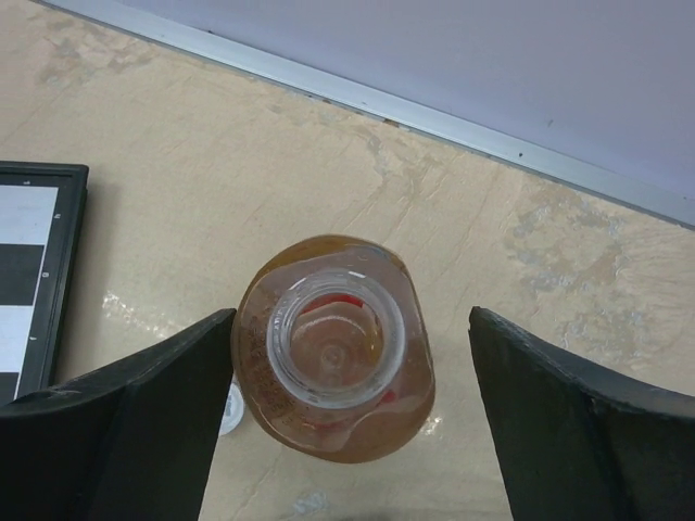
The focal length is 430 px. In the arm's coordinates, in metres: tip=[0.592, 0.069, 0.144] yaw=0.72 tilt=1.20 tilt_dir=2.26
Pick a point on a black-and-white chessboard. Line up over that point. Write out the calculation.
Black-and-white chessboard: pixel (41, 195)
Going straight down, the gripper lands at: (352, 318)
Gap right in the picture ≈ -0.177 m
Gap up in the picture ≈ 0.088 m
Picture right, in the arm's axes = (cos(yaw), sin(yaw)) = (cos(0.72), sin(0.72)) = (0.752, 0.659)
Picture up, in the arm's axes = (-sin(yaw), cos(yaw)) = (-0.659, 0.752)
Move = gap right × picture right + gap up × picture up = -0.177 × (0.752, 0.659) + 0.088 × (-0.659, 0.752) = (-0.191, -0.050) m
New position = tip + move = (0.592, 0.069) + (-0.191, -0.050) = (0.401, 0.019) m
Length of the move = √((-0.191)² + (-0.050)²) = 0.197 m
Lined up to begin with (within 0.02 m)? 0.197 ≥ 0.02, so no
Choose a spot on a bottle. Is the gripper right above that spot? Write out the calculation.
Bottle: pixel (331, 357)
Going straight down, the gripper lands at: (352, 318)
Gap right in the picture ≈ -0.008 m
Gap up in the picture ≈ -0.020 m
Picture right, in the arm's axes = (cos(yaw), sin(yaw)) = (cos(0.72), sin(0.72)) = (0.752, 0.659)
Picture up, in the arm's axes = (-sin(yaw), cos(yaw)) = (-0.659, 0.752)
Move = gap right × picture right + gap up × picture up = -0.008 × (0.752, 0.659) + (-0.020) × (-0.659, 0.752) = (0.007, -0.020) m
New position = tip + move = (0.592, 0.069) + (0.007, -0.020) = (0.599, 0.049) m
Length of the move = √(0.007² + (-0.020)²) = 0.021 m
Lined up (within 0.02 m)? 0.021 ≥ 0.02, so no
